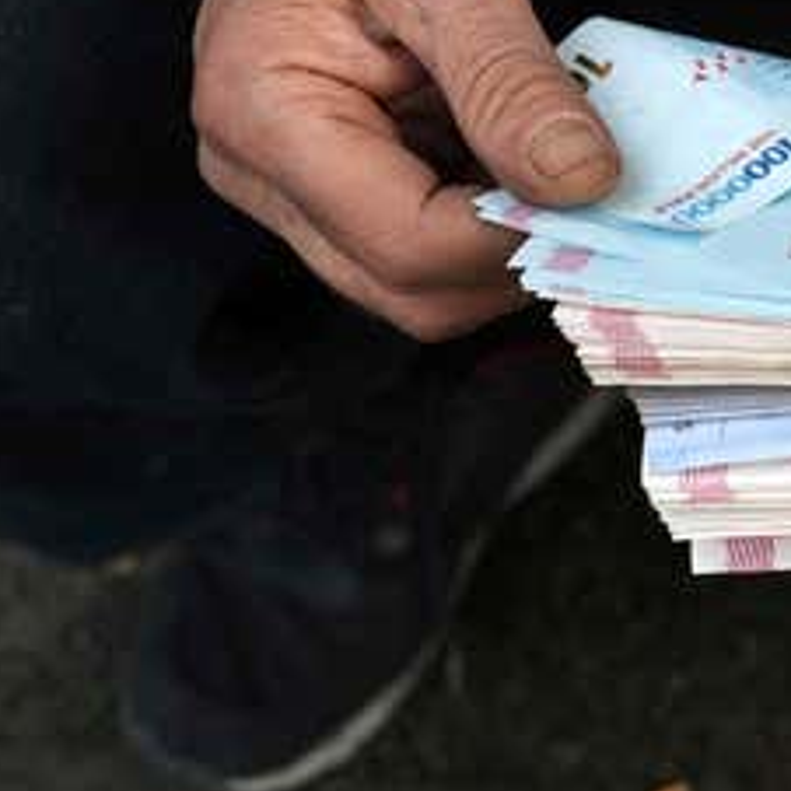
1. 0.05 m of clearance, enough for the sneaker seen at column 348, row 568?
no
